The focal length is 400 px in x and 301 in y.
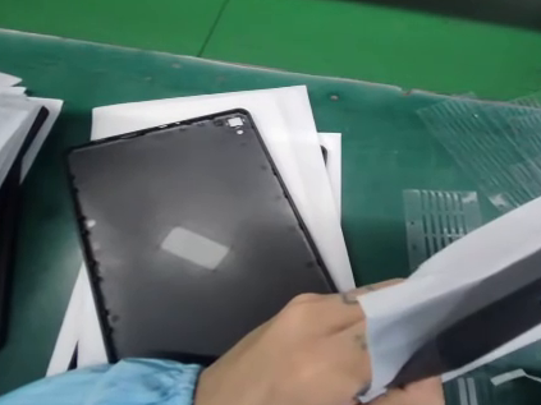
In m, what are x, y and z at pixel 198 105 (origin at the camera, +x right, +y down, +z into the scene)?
(-0.051, -0.093, 0.284)

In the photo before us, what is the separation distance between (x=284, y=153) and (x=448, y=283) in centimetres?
20.5

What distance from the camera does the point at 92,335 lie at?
0.845 ft

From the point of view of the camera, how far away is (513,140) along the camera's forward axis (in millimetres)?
289

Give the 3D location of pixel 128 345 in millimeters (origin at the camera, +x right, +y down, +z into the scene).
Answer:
(-72, 97, 256)

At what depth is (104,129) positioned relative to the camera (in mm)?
285

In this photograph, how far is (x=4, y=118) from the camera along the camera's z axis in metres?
0.232

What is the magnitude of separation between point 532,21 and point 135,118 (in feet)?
1.484

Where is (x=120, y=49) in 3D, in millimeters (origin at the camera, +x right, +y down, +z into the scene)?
(-119, -161, 311)

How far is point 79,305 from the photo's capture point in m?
0.266

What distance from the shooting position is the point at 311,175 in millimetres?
273

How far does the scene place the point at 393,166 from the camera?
289 millimetres

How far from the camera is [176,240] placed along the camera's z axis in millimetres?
267

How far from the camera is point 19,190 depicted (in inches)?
11.41

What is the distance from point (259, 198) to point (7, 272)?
0.491 ft

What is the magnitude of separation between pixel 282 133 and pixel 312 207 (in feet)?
0.237
